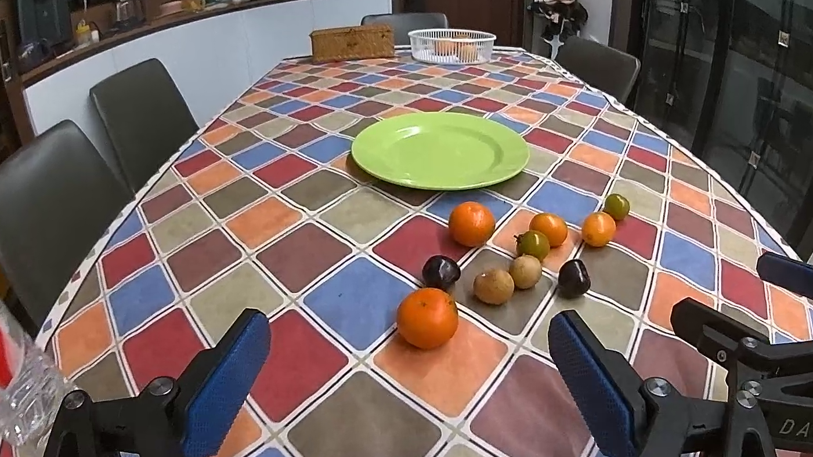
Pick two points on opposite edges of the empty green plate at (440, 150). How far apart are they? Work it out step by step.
Physical size ≈ 21.9 cm
Edge pixels: (350, 151), (529, 151)
Size in pixels = 529 - 350 = 179 px
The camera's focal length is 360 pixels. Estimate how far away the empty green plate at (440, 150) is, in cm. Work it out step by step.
Depth = focal length × physical size / size in pixels = 360 × 21.9 / 179 = 44.0 cm
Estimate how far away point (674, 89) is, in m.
1.37
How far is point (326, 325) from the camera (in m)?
0.24
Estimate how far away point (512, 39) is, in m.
2.33
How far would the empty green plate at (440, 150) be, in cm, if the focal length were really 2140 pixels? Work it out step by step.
Depth = focal length × physical size / size in pixels = 2140 × 21.9 / 179 = 261.8 cm
